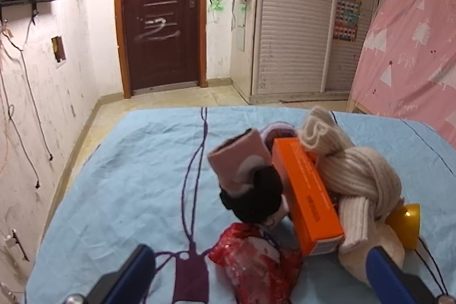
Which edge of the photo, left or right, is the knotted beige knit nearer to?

Right

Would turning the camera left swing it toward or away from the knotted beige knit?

Away from

